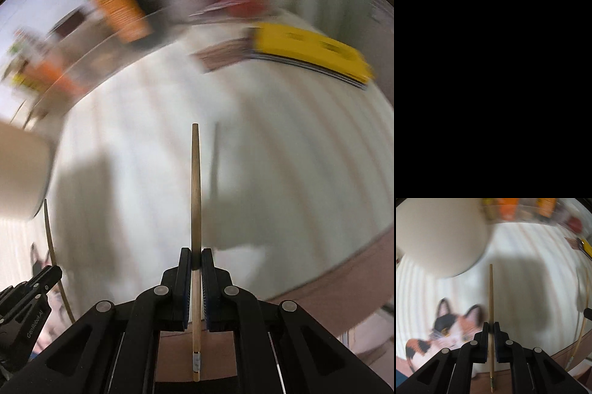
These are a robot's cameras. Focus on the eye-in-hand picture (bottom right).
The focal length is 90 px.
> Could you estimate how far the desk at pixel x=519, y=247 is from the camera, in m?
0.184 meters
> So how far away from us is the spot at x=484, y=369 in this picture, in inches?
5.4 inches
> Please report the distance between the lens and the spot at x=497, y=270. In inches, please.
6.7 inches
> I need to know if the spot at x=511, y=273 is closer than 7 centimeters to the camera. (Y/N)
N
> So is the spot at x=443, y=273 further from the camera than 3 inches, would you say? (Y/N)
Y
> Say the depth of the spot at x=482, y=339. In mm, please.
83 millimeters
